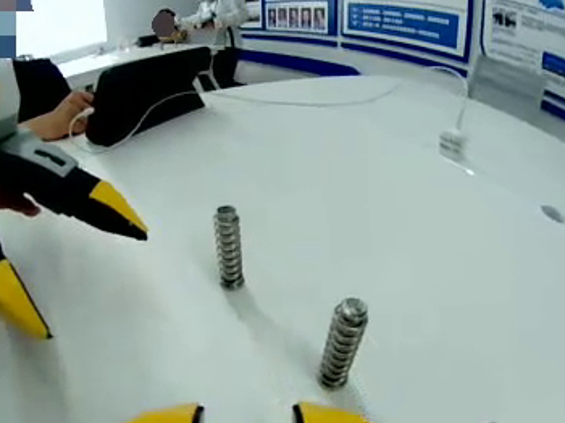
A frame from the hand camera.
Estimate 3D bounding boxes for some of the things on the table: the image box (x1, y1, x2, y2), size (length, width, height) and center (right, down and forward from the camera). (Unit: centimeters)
- silver metal spring: [318, 297, 368, 389]; [1.5, 0.9, 5.8]; [2.8, 6.4, 14.7] cm

